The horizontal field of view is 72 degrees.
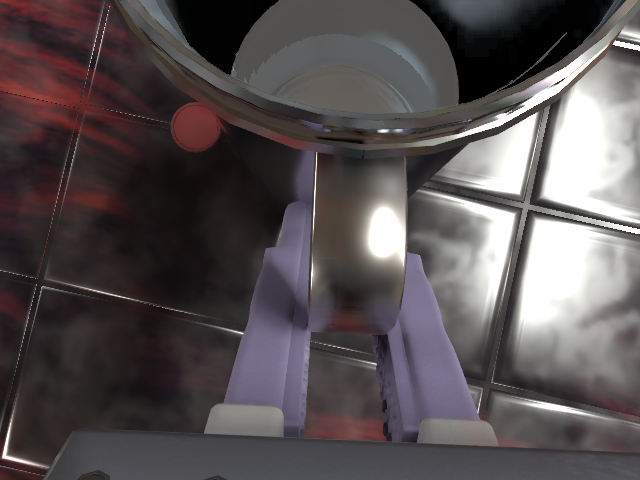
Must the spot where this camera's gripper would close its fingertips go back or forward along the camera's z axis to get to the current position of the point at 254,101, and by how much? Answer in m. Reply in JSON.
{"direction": "back", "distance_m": 0.101}

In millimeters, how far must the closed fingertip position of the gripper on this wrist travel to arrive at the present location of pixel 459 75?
77

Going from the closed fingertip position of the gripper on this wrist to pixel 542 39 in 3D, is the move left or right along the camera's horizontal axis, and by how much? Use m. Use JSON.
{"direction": "right", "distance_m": 0.045}

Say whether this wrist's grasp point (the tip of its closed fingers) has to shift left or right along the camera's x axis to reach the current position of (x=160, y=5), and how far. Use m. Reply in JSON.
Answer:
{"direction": "left", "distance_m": 0.040}

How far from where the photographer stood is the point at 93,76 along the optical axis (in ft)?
1.042

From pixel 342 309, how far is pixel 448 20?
0.138 m

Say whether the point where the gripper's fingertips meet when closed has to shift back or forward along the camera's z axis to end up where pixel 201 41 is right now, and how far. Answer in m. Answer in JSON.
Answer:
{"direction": "back", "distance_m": 0.033}

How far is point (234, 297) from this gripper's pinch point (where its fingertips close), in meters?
0.166

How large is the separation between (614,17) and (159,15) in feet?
0.251

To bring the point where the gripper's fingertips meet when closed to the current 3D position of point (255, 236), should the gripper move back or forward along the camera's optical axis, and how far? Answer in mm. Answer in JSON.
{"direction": "forward", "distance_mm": 145}

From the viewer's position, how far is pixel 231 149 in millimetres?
315

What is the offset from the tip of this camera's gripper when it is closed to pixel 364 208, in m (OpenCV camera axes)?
(0.000, 0.001, -0.091)

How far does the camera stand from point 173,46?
0.220 ft

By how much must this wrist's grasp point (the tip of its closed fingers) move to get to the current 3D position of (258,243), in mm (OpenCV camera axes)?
(-51, 9, 145)

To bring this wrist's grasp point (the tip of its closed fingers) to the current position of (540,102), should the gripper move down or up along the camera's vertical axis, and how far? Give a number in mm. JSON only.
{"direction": "up", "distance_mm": 17}

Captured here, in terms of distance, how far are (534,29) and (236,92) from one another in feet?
0.283

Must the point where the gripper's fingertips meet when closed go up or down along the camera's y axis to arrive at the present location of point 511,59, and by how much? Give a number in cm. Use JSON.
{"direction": "up", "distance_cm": 4.4}

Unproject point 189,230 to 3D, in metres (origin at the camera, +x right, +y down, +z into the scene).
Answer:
(-0.094, -0.007, 0.313)

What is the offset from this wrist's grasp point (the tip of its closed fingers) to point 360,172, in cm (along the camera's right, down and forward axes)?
(0.0, -0.6, -8.9)

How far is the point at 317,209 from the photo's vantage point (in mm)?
76
